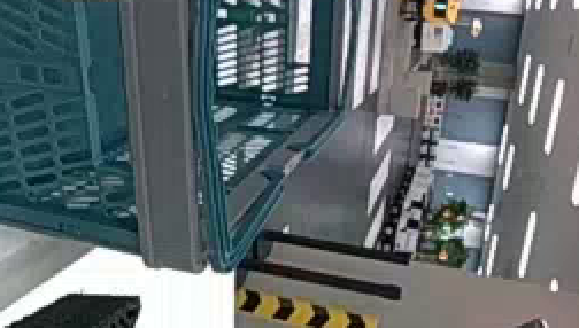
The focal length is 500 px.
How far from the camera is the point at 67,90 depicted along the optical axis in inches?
9.97

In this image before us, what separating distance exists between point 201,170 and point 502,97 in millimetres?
11480

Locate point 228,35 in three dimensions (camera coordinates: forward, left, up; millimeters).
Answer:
(521, 62, 134)

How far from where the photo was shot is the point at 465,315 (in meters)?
2.663

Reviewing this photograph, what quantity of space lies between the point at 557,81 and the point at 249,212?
8.845m

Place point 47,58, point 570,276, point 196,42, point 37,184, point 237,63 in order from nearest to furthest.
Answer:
point 196,42 → point 47,58 → point 37,184 → point 237,63 → point 570,276

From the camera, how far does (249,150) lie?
0.411 m

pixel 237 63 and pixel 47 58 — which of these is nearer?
pixel 47 58

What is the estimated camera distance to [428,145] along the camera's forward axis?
11532mm

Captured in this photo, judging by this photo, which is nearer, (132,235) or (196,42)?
(196,42)

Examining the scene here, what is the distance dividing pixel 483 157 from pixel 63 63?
1163.0cm

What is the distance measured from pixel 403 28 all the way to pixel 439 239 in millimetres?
5008

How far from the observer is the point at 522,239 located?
8.429 m

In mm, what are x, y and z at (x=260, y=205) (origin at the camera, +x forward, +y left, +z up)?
(323, 18, -26)

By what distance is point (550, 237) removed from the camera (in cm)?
680.7

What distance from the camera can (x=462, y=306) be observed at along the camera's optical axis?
2.737m

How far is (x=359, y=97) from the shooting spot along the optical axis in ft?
17.175

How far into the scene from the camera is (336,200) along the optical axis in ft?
16.261

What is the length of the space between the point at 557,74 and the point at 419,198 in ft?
12.512

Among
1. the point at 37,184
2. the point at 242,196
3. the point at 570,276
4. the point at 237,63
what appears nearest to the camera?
the point at 37,184

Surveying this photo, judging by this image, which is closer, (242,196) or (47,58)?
(47,58)

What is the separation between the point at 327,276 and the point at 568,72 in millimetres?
6438

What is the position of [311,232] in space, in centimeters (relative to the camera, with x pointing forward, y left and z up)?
(422.2, -19.3, -57.7)
